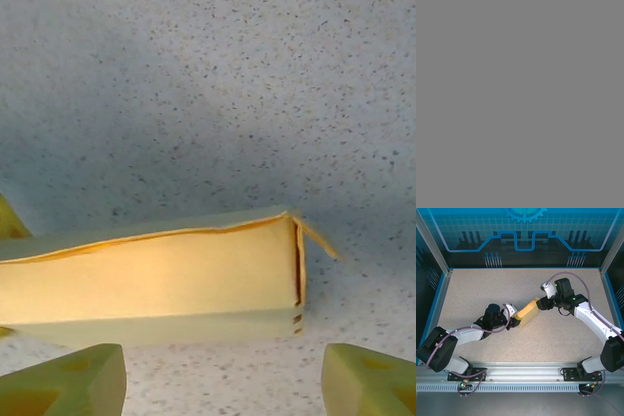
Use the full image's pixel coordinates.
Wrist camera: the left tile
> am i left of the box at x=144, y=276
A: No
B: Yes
A: No
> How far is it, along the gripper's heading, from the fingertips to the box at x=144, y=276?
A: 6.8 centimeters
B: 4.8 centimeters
A: 6.8 centimeters
